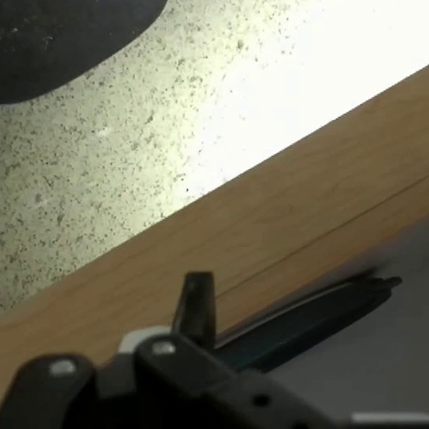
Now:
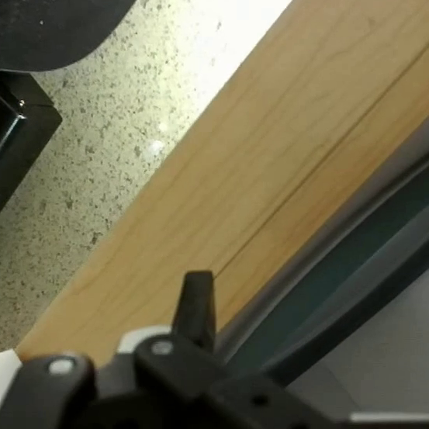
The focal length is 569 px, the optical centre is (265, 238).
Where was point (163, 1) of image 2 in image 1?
[106, 81]
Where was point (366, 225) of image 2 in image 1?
[248, 338]
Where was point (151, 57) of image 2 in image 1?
[80, 122]
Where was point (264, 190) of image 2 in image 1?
hidden
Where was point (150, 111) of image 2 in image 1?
[62, 167]
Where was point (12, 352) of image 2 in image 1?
out of view
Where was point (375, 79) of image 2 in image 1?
[284, 244]
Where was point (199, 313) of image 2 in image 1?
on the gripper
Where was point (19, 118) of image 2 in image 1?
out of view
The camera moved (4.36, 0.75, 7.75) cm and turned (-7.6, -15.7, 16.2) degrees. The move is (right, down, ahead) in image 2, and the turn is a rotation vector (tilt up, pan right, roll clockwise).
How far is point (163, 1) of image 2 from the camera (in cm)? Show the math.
Same point in image 1: (106, 81)
Lens distortion: small
With the camera's turn undone = (106, 81) rotated by (7.6, 15.7, -16.2) degrees = (214, 36)
Disparity in x = 214 - 163 = 51 px
Pixels from centre = 214 - 265 = -51 px
Depth = (focal length × move right - pixels from centre × move ahead) / disparity = (569 × 4.36 - (-51) × 7.75) / 51 = (2480.84 - (-395.25)) / 51 = 2876.09 / 51 = 56.4 cm
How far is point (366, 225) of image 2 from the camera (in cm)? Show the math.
Same point in image 1: (248, 338)
Lens distortion: small
With the camera's turn undone = (248, 338) rotated by (7.6, 15.7, -16.2) degrees = (423, 243)
Disparity in x = 423 - 366 = 57 px
Pixels from centre = 423 - 265 = 158 px
Depth = (focal length × move right - pixels from centre × move ahead) / disparity = (569 × 4.36 - 158 × 7.75) / 57 = (2480.84 - 1224.5) / 57 = 1256.34 / 57 = 22.0 cm
